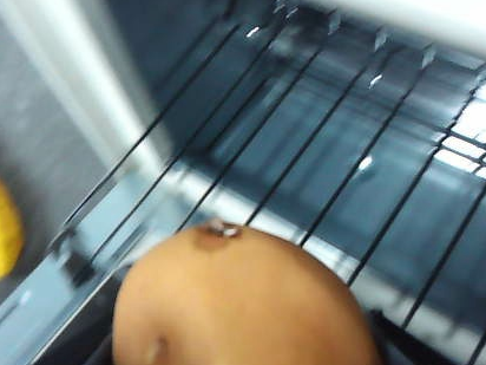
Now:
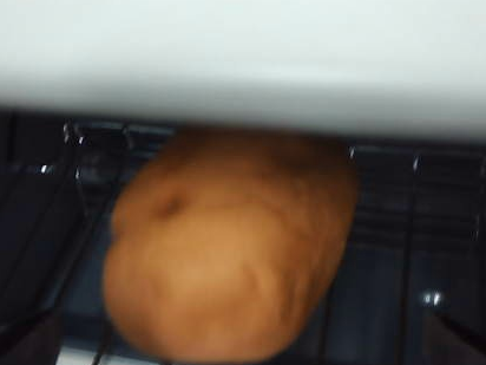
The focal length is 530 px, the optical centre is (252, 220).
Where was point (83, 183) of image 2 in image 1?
[275, 53]
